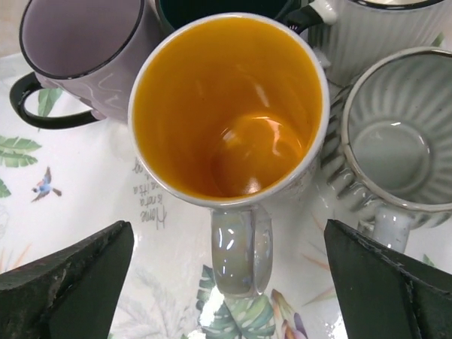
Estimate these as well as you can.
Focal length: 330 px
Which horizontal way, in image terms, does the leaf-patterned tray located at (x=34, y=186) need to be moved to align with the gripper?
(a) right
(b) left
a

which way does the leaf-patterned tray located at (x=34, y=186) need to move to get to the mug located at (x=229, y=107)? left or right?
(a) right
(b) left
a

